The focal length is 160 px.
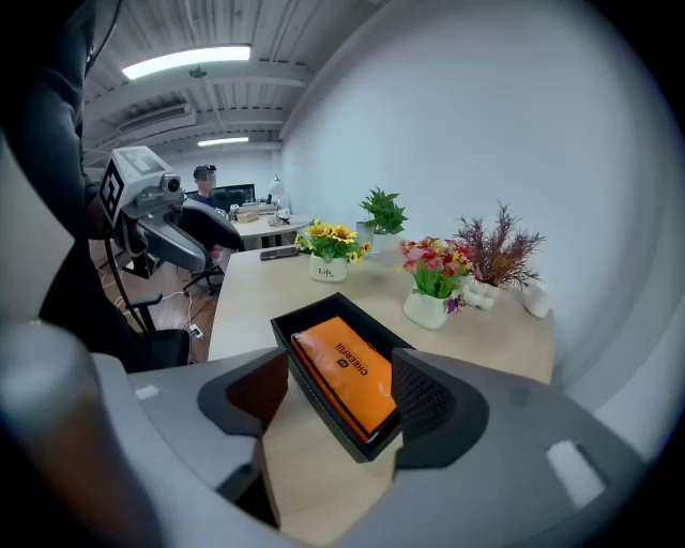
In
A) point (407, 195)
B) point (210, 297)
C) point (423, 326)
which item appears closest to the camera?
point (423, 326)

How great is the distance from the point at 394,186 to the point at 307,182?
1.87 m

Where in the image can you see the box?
(314, 396)

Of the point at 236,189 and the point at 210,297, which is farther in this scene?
the point at 236,189

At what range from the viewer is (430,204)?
81.6cm

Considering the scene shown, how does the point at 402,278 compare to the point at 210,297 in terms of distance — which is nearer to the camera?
the point at 402,278

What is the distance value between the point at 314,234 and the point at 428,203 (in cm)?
75.4

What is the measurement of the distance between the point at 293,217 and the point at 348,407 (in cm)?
167.5

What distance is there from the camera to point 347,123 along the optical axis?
1.29 m

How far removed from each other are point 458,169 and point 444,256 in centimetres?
69.8

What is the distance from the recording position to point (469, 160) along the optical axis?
0.57 m

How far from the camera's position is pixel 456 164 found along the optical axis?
63.1 centimetres

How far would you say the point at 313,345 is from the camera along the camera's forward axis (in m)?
0.20

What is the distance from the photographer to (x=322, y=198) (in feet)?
6.57

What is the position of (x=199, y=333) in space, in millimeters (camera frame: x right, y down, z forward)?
(-1251, 560, 1103)

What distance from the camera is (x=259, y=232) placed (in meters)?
1.06

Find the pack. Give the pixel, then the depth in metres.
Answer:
(358,375), 0.161 metres

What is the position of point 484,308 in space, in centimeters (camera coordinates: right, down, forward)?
(42.5, 11.4, 37.8)

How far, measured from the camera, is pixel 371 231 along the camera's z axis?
0.65m
